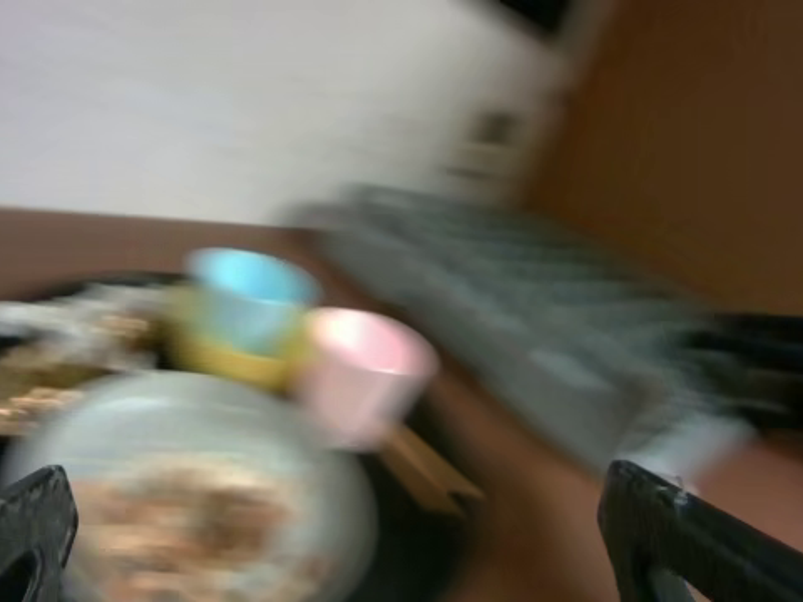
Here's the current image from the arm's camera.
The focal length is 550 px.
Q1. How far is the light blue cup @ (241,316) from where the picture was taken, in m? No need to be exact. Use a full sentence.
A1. The z-distance from the camera to the light blue cup @ (241,316) is 0.38m.

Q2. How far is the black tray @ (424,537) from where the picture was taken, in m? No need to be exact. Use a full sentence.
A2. The z-distance from the camera to the black tray @ (424,537) is 0.36m.

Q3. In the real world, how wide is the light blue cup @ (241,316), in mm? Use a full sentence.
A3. The estimated width of the light blue cup @ (241,316) is 79mm.

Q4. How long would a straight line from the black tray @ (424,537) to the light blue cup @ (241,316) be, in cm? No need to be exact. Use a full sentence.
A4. Taking depth into account, the black tray @ (424,537) and the light blue cup @ (241,316) are 19cm apart.

